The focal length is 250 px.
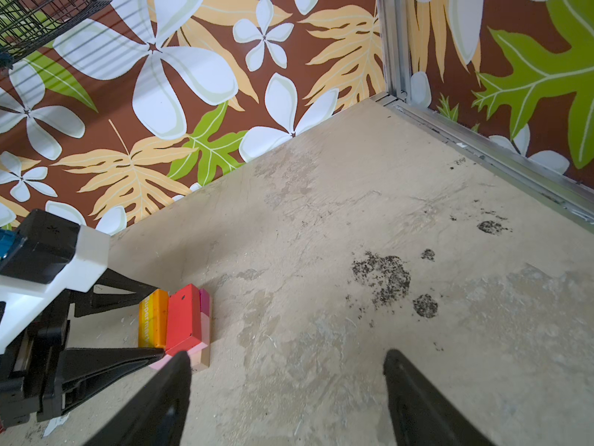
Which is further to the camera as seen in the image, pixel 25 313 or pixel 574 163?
pixel 574 163

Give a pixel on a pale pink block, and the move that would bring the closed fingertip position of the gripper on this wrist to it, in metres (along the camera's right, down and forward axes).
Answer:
(205,327), offset (-0.087, 0.049, 0.155)

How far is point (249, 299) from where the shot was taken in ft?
0.922

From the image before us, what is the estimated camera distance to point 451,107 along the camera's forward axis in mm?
422

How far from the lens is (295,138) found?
48.6cm

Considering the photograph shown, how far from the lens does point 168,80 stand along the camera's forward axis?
41.5cm

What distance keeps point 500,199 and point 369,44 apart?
0.362 meters

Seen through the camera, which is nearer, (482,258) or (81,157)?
(482,258)

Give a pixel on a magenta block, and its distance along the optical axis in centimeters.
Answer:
(204,302), 27.0 centimeters

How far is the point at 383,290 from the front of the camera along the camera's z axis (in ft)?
0.771

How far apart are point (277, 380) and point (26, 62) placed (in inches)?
21.25

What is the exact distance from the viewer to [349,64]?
47.6 cm

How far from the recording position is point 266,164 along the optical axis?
46.3 centimetres

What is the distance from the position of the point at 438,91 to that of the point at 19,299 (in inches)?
22.28

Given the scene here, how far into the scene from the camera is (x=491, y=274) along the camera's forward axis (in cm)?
21.3

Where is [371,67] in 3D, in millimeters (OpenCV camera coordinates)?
(141, -281, 489)

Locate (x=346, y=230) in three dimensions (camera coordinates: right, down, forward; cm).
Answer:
(5.7, 0.9, 29.5)

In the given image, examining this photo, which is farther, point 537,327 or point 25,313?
point 537,327

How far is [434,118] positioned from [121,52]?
20.05 inches
